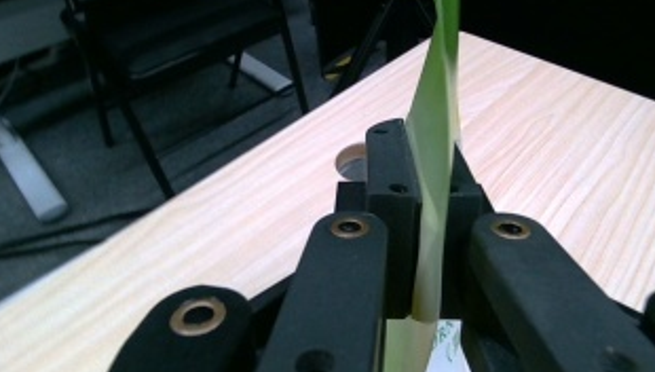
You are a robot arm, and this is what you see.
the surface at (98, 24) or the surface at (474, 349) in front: surface at (474, 349)
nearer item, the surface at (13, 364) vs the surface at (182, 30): surface at (13, 364)
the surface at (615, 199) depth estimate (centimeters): 33
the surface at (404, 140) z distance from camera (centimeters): 11
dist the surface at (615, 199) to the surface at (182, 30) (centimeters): 93
